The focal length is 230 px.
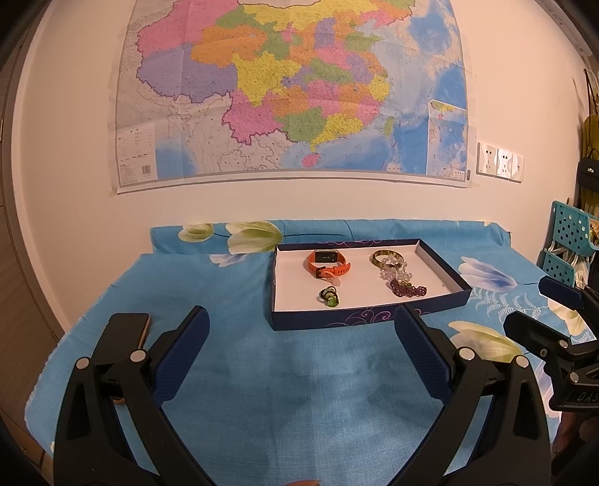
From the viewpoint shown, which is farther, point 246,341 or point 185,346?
point 246,341

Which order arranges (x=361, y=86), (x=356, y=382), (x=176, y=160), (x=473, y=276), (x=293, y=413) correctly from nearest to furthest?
1. (x=293, y=413)
2. (x=356, y=382)
3. (x=473, y=276)
4. (x=361, y=86)
5. (x=176, y=160)

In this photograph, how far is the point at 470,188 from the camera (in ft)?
1.601

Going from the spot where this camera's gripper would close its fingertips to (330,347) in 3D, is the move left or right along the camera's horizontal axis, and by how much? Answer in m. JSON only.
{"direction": "right", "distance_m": 0.034}

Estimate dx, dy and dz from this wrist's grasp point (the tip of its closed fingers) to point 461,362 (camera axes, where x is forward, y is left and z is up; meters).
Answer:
(-0.077, -0.052, -0.005)

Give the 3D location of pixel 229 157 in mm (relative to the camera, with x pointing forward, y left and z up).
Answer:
(447, 150, 177)

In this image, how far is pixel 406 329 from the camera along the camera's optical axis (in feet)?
0.288

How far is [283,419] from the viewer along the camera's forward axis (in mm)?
160

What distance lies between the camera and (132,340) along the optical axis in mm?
214

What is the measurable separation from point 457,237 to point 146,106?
842 mm

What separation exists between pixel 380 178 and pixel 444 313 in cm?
31.9

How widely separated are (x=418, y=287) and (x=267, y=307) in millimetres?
234

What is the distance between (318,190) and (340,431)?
0.435 meters

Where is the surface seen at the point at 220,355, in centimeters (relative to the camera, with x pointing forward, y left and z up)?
(22.5, 9.0, -12.8)

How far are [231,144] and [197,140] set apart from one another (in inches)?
3.13

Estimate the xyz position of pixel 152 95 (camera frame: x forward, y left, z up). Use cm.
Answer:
(37.1, 34.6, 33.8)

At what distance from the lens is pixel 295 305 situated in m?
0.310

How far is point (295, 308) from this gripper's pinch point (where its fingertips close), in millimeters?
184

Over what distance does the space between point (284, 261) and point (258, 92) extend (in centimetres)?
34.8

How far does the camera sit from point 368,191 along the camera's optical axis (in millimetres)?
489

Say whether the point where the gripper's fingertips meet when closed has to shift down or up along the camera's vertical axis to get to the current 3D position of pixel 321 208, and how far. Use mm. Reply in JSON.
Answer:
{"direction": "up", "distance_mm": 107}

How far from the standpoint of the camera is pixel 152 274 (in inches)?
14.43

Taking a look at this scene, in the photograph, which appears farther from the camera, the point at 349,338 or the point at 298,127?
the point at 298,127

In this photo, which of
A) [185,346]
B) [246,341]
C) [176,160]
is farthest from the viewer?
[176,160]

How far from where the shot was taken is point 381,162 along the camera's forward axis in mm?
463

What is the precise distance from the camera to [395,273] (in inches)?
14.54
